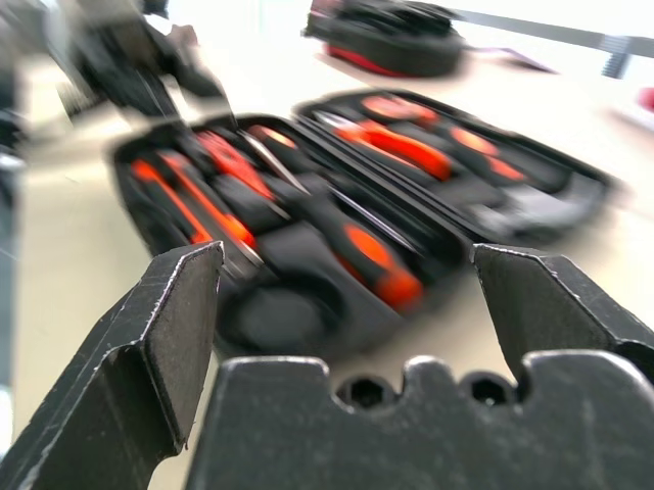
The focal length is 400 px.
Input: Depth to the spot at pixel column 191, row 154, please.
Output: It's about 29.8 cm away.
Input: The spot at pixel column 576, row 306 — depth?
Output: Around 6.6 cm.
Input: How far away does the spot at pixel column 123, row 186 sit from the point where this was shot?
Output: 24.9 cm from the camera.
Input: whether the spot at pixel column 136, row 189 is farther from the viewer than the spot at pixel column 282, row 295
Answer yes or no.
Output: Yes
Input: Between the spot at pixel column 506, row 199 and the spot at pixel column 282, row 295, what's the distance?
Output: I'd say 16.3 cm.
